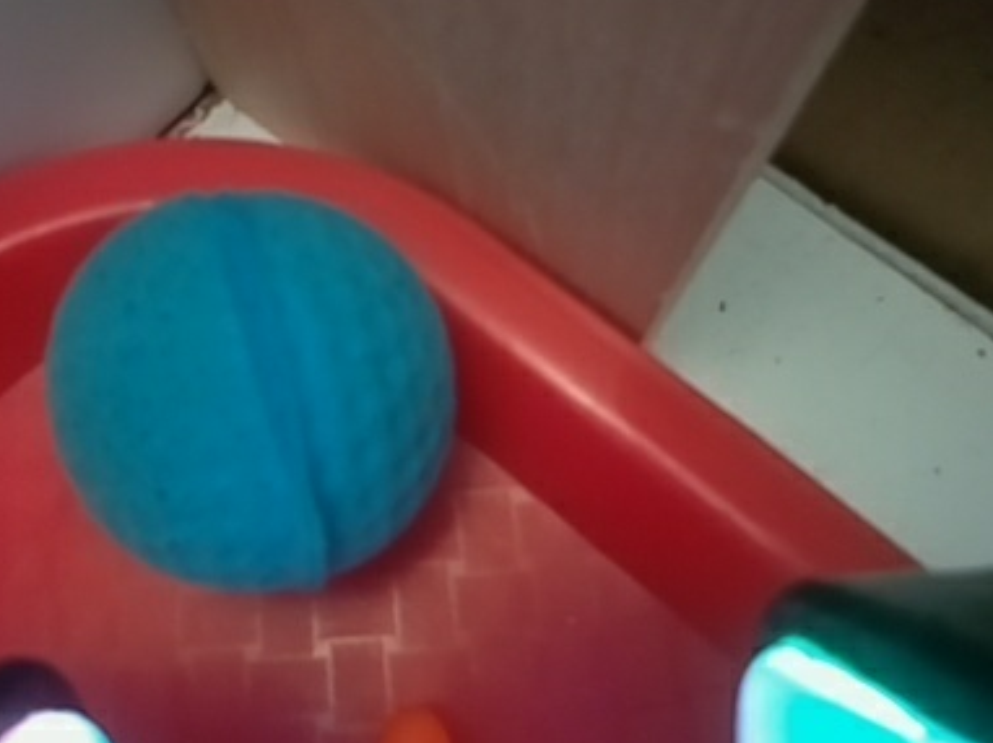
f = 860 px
1. Am I right that the blue ball @ [250, 390] is wider than 0.07 meters? Reply YES or NO.
NO
2. Give me the range from the camera to the blue ball @ [250, 390]. Report lengths in metres. No need to be exact.
The depth is 0.07 meters.
